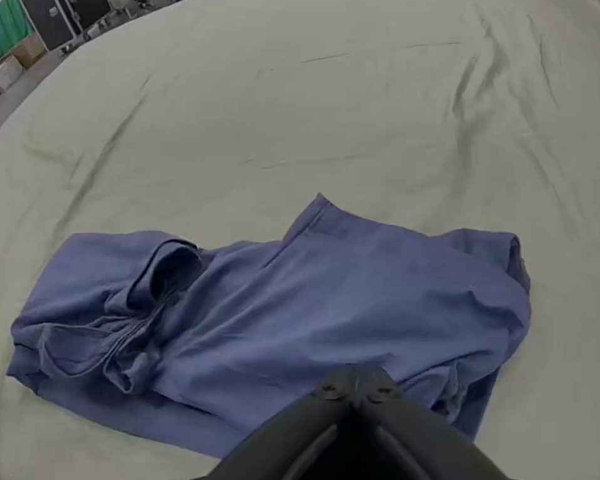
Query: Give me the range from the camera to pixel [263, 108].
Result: 16.9 in.
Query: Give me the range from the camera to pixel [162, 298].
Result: 9.5 in.
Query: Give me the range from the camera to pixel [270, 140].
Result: 15.0 in.
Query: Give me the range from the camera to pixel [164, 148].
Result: 17.4 in.
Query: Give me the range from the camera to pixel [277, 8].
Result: 26.9 in.
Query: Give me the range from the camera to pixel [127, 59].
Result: 31.4 in.
